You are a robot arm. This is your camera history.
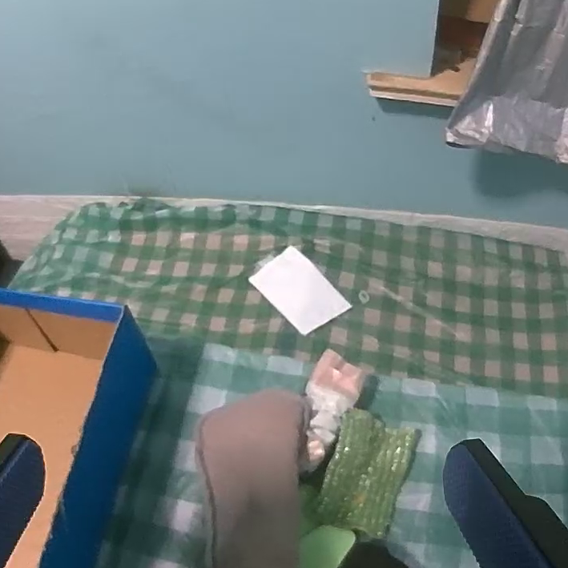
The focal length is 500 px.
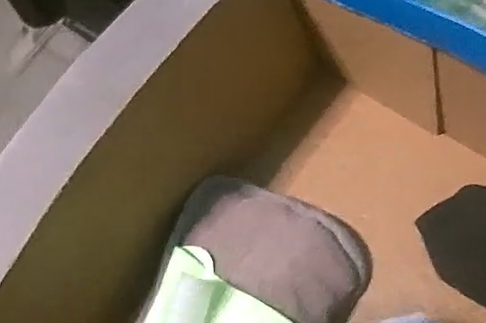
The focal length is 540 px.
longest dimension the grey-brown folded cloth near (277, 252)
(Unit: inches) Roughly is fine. Around 4 inches.
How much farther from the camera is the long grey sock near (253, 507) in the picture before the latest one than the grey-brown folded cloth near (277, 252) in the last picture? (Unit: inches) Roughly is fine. 3 inches.
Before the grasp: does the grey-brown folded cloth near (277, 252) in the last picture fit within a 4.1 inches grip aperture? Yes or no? Yes.
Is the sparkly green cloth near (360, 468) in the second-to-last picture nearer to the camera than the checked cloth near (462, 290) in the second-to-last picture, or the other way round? The sparkly green cloth.
